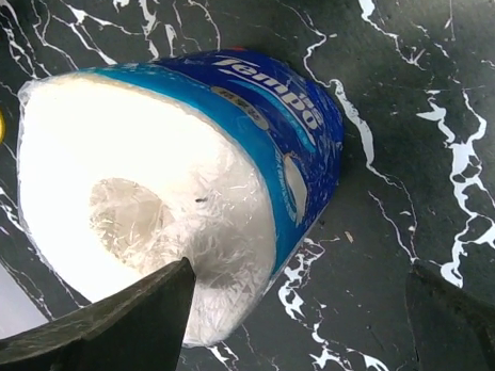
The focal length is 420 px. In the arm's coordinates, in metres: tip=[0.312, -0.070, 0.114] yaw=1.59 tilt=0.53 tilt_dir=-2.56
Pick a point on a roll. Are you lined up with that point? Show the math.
Roll: pixel (201, 158)
Where the gripper would land: (352, 181)
Error right in the picture ≈ -0.027 m
Error up in the picture ≈ 0.043 m
Picture right, in the arm's axes = (cos(yaw), sin(yaw)) = (cos(1.59), sin(1.59)) = (-0.019, 1.000)
Picture up, in the arm's axes = (-sin(yaw), cos(yaw)) = (-1.000, -0.019)
Move = error right * picture right + error up * picture up = -0.027 * (-0.019, 1.000) + 0.043 * (-1.000, -0.019) = (-0.042, -0.028) m
Goal = tip + move = (0.312, -0.070) + (-0.042, -0.028) = (0.270, -0.098) m
Length of the move = sqrt((-0.042)^2 + (-0.028)^2) = 0.050 m
Lined up (within 0.02 m)? 0.050 >= 0.02, so no
